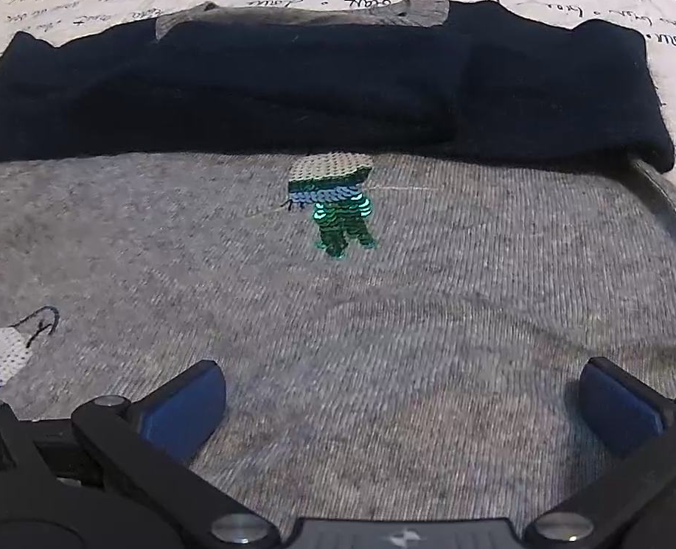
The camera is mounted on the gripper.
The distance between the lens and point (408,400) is 5.3 in.
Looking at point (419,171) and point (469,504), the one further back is point (419,171).
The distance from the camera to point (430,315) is 6.1 in.
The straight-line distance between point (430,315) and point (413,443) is 1.6 in.
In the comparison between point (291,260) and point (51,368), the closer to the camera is point (51,368).
